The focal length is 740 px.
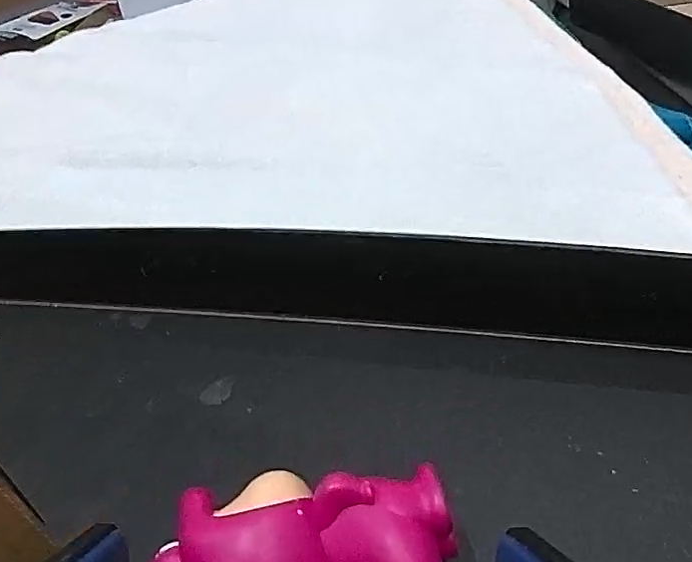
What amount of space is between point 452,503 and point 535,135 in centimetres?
18.5

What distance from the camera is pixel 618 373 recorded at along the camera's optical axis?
200mm

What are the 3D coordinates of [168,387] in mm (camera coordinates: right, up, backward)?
(-55, -33, -226)

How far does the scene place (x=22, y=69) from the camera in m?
0.499

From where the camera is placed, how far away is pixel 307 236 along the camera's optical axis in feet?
0.711

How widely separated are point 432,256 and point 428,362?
0.102ft

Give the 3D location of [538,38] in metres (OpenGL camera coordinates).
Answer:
(0.106, 0.134, -0.384)

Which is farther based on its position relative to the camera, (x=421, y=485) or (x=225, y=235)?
(x=225, y=235)

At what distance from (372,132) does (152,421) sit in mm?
176

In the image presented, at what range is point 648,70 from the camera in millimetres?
405

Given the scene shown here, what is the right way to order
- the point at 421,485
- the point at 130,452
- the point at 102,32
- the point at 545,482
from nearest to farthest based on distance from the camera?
1. the point at 421,485
2. the point at 545,482
3. the point at 130,452
4. the point at 102,32

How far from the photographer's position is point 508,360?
210 mm

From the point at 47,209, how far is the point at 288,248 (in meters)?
0.174

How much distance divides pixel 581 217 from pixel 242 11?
1.056 feet

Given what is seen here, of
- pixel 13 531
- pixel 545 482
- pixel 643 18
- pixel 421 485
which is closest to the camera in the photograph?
pixel 13 531

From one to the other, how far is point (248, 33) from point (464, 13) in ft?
0.445

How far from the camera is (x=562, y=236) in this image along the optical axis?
0.256 m

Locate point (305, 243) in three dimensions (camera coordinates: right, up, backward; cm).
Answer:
(-1.2, 1.1, -21.9)

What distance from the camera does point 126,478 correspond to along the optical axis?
0.201m

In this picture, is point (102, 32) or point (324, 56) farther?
point (102, 32)

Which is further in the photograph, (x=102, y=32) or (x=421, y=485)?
(x=102, y=32)

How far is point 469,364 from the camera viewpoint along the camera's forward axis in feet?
0.694

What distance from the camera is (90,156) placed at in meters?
0.368
